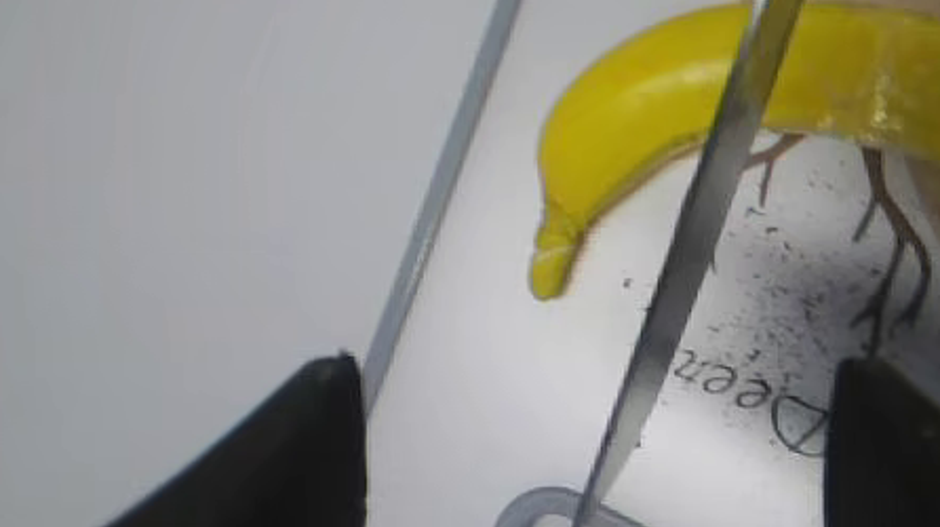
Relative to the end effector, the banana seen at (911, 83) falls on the right.
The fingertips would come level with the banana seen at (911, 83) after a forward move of 14 centimetres.
